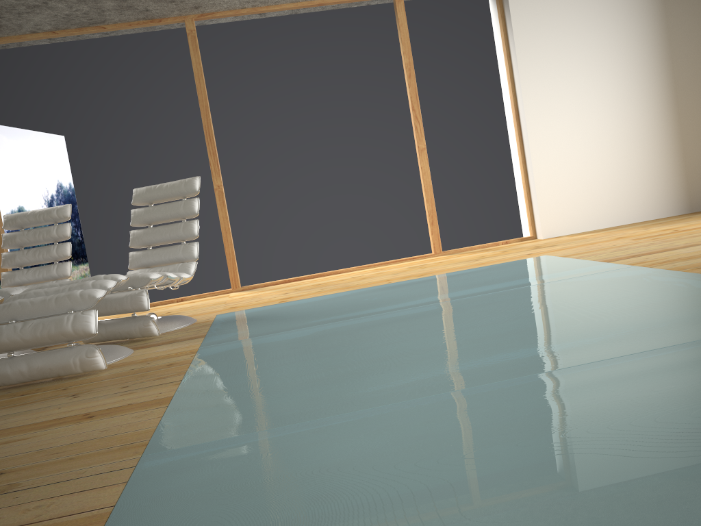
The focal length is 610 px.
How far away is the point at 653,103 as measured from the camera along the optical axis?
5754 mm

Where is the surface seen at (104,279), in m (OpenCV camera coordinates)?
(-1.31, 0.18, 3.24)

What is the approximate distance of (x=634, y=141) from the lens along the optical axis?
226 inches

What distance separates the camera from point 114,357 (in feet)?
10.2

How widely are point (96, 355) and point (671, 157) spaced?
211 inches

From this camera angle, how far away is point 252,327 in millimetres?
3422

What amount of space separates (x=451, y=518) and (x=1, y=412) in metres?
2.05

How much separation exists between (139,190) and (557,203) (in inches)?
145

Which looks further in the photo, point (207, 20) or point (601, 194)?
point (601, 194)

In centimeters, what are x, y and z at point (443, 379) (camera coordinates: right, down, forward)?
(29, 42, 191)

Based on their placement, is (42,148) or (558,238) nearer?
(42,148)

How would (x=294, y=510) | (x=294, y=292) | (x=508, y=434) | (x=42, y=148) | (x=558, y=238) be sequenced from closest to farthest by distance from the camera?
1. (x=294, y=510)
2. (x=508, y=434)
3. (x=294, y=292)
4. (x=42, y=148)
5. (x=558, y=238)

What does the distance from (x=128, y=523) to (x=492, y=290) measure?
2.45 meters

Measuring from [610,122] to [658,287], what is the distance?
11.2ft

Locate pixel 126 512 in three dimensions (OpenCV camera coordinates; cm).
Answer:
(-49, 58, 133)

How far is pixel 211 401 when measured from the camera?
2076mm

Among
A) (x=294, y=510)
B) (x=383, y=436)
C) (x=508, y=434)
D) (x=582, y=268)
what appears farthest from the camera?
(x=582, y=268)

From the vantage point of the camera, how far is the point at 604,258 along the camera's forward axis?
3.86 m

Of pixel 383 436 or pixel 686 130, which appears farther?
pixel 686 130

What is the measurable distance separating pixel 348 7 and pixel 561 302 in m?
3.76

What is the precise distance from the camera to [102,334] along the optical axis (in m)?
3.64

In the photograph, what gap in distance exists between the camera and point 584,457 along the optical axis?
48.6 inches

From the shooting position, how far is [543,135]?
562cm
